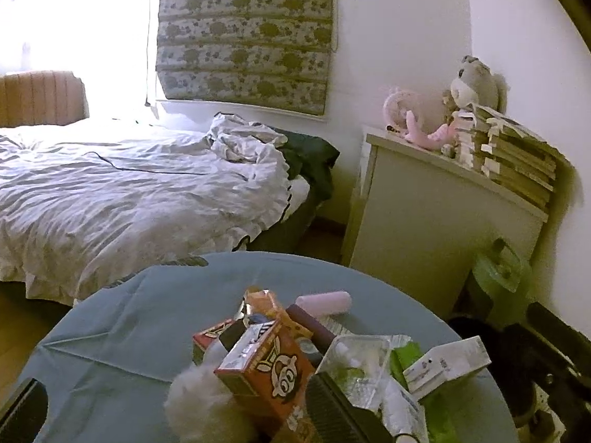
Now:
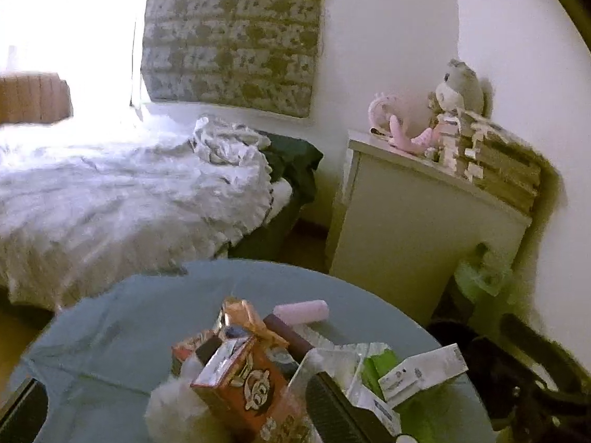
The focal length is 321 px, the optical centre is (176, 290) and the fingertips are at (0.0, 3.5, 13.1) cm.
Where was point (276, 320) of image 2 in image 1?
[298, 310]
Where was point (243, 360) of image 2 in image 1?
[271, 343]
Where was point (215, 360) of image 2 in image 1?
[240, 345]
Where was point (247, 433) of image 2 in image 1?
[272, 423]
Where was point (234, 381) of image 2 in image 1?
[261, 366]
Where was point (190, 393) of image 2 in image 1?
[214, 380]
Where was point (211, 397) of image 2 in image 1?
[237, 382]
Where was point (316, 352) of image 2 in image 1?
[340, 342]
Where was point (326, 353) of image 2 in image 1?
[351, 343]
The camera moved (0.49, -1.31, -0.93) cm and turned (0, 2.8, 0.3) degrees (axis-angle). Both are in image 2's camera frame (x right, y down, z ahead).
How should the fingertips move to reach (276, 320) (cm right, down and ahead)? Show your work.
Match in image 1: (298, 310)
Lens distortion: small
Without the rotation = (298, 310) rotated by (0, -2.8, -0.3) degrees = (280, 309)
Shift in y = 309 - 320 = -11 px
Pixels from centre = 309 - 290 = 19 px
Depth = (focal length * move down - pixels from centre * move ahead) / shift = (321 * (-1.31) - 19 * (-0.93)) / (-11) = (-420.51 - (-17.67)) / (-11) = -402.84 / (-11) = 36.6 cm
Right of the camera: about 11.7 cm
Down from the camera: about 3.6 cm
From the fingertips = (right, down, depth) - fingertips = (11.7, 3.6, 36.6) - (0.0, 3.5, 13.1) = (11.7, 0.1, 23.5) cm
Would the fingertips close on that exact spot? no
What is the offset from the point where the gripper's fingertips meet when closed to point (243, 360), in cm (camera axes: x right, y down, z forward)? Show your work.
Match in image 1: (271, 343)
Lens distortion: small
Without the rotation = (271, 343) rotated by (0, -2.8, -0.3) degrees = (254, 342)
Shift in y = 342 - 360 = -18 px
Pixels from centre = 342 - 290 = 52 px
Depth = (focal length * move down - pixels from centre * move ahead) / shift = (321 * (-1.31) - 52 * (-0.93)) / (-18) = (-420.51 - (-48.36)) / (-18) = -372.15 / (-18) = 20.7 cm
Right of the camera: about 4.5 cm
Down from the camera: about 4.7 cm
From the fingertips = (right, down, depth) - fingertips = (4.5, 4.7, 20.7) - (0.0, 3.5, 13.1) = (4.5, 1.2, 7.6) cm
Would the fingertips close on that exact spot? no
